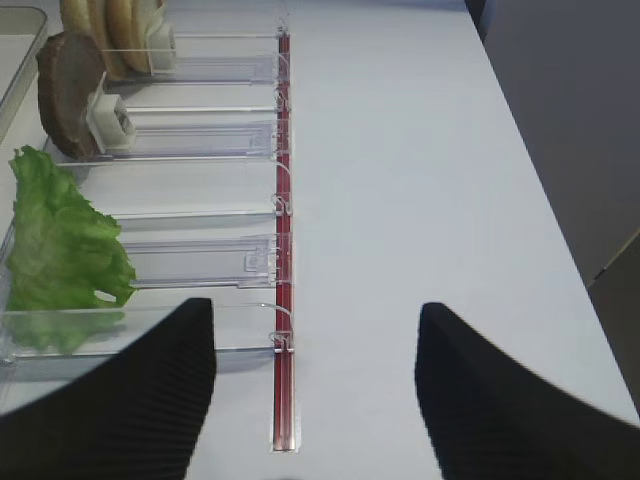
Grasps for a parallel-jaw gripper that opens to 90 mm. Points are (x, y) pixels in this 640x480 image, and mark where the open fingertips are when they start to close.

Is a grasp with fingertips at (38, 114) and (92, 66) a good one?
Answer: No

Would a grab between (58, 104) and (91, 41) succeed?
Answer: No

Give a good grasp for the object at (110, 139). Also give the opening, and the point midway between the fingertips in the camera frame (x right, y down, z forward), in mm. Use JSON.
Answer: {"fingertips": [[14, 97], [123, 70]], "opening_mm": 73, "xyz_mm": [-175, -98, 342]}

